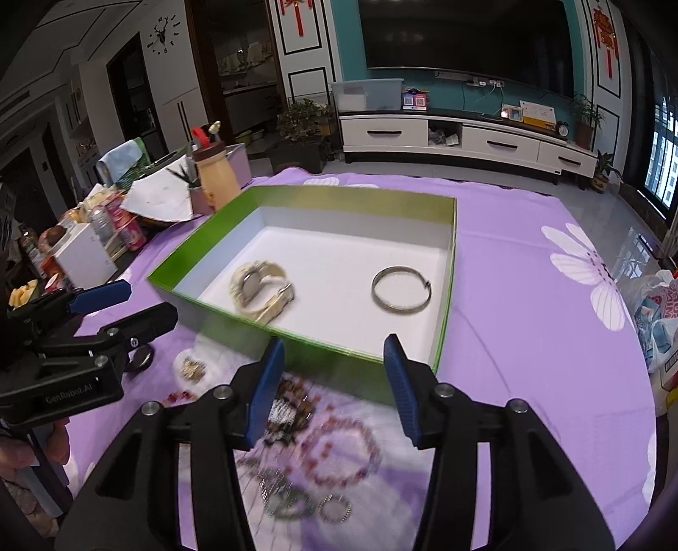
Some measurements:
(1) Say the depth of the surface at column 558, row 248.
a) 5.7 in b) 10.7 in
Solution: b)
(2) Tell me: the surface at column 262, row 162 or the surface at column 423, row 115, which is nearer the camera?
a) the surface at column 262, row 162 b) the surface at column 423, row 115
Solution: b)
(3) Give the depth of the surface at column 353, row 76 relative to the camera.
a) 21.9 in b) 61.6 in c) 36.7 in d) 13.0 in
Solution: b)
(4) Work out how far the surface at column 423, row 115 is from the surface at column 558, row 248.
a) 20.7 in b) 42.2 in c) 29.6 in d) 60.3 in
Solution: d)
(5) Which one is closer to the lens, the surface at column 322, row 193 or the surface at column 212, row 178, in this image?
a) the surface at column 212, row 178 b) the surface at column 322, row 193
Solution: b)
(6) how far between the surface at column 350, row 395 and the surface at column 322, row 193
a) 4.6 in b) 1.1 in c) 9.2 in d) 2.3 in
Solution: c)
